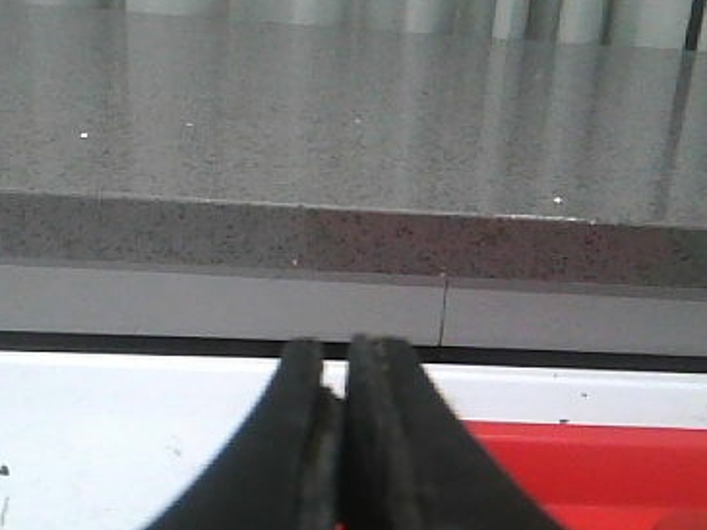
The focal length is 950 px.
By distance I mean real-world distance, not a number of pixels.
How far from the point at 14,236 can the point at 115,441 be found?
5.15 inches

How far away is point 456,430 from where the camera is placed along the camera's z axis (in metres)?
0.10

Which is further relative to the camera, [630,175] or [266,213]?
[630,175]

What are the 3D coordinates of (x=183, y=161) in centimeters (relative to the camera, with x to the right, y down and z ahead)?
(-10.4, -6.3, 57.4)

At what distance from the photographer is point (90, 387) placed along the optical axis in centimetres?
51.4

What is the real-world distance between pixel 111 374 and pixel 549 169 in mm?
300

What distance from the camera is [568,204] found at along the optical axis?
559 mm

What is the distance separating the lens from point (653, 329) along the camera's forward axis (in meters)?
0.58

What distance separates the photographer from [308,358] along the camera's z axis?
116 millimetres

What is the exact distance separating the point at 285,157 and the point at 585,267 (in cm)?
19.6

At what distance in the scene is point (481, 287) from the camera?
0.55 m

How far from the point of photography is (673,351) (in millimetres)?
586

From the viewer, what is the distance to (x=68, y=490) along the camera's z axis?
433 mm

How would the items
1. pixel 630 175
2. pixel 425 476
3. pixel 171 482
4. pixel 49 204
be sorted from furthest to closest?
pixel 630 175
pixel 49 204
pixel 171 482
pixel 425 476

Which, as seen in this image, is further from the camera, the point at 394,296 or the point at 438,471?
the point at 394,296

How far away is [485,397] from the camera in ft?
1.76

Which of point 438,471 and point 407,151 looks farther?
point 407,151

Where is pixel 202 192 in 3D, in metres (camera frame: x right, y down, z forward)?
(-0.084, -0.040, 0.527)

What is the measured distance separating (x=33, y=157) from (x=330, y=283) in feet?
0.63

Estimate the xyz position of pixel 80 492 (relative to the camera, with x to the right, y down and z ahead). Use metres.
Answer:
(-0.121, 0.100, 0.433)

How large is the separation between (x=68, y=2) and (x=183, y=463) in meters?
0.71

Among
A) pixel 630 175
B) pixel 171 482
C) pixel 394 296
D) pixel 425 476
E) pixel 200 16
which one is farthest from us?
pixel 200 16

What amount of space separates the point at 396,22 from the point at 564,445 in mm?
684
